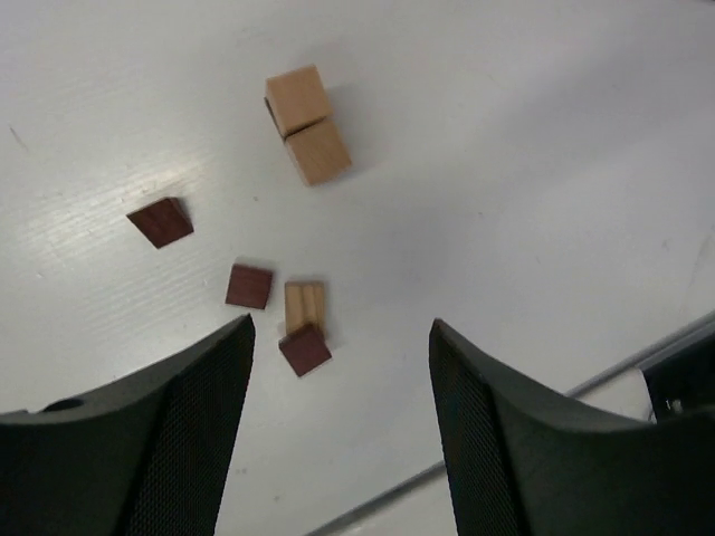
| the dark block at (304,348) physical width | 1.2 inches |
| the brown cube at (162,222) grasp width | 1.2 inches |
| the brown cube at (162,222) / the dark block at (304,348) distance | 5.3 inches |
| measured depth of the dark block at (304,348) | 12.8 inches |
